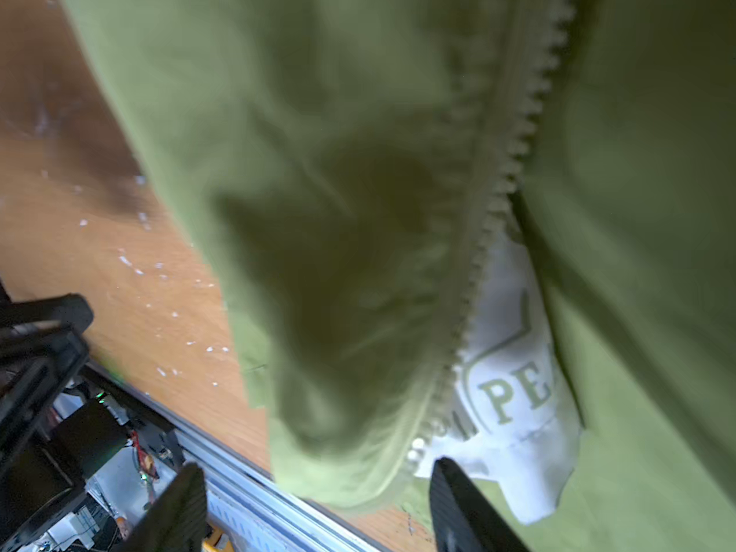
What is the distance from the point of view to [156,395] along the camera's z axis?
1.178 ft

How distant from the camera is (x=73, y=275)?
32.6 cm

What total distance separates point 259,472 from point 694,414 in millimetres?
289

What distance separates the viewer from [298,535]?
1.081 ft

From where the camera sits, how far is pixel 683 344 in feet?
0.37

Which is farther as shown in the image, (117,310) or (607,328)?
(117,310)

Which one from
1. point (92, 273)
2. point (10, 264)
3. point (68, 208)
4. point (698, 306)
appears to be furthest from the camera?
point (10, 264)

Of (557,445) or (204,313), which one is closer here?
(557,445)

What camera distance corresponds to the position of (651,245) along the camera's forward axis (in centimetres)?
10.6

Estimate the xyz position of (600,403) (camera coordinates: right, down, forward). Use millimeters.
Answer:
(68, 35, 130)

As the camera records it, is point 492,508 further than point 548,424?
No

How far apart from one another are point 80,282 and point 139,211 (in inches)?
6.56

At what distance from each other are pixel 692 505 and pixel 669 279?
0.223 feet

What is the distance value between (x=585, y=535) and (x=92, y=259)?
0.35 m

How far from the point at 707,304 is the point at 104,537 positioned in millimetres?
1401

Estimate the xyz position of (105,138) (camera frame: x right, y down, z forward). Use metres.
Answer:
(-0.157, -0.077, 0.208)

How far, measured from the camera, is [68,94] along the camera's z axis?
0.20m

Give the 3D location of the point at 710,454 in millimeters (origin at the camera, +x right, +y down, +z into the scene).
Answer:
(89, 44, 120)

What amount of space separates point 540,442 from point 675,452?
3.8cm

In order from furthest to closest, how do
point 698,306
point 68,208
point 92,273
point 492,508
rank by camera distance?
point 92,273 > point 68,208 > point 698,306 > point 492,508

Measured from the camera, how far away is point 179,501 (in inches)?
3.17

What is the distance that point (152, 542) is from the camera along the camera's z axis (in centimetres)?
7.0

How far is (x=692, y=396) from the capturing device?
0.12 metres
